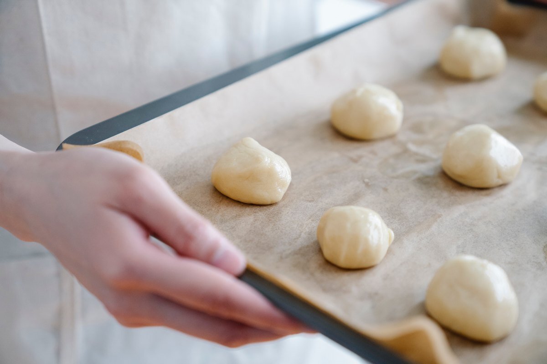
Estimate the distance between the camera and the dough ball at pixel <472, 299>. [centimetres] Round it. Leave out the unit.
36

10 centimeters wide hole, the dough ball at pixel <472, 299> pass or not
yes

